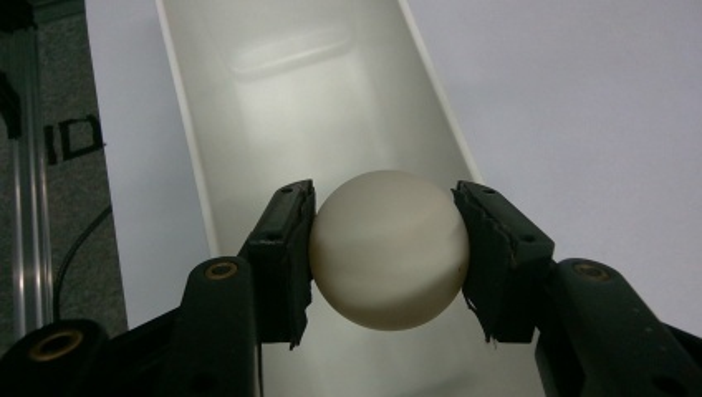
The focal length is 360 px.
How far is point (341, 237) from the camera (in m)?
0.090
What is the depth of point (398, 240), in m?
0.089
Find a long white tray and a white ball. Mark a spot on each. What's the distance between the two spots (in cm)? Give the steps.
Long white tray: pixel (313, 103), depth ≈ 23.2 cm
White ball: pixel (388, 237), depth ≈ 8.9 cm
Difference across the image ≈ 7.8 cm
Depth difference = 23.2 - 8.9 = 14.3 cm
Total distance = sqrt(difference across the image^2 + depth difference^2) = sqrt(7.8^2 + 14.3^2) = 16.3 cm
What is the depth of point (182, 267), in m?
0.211
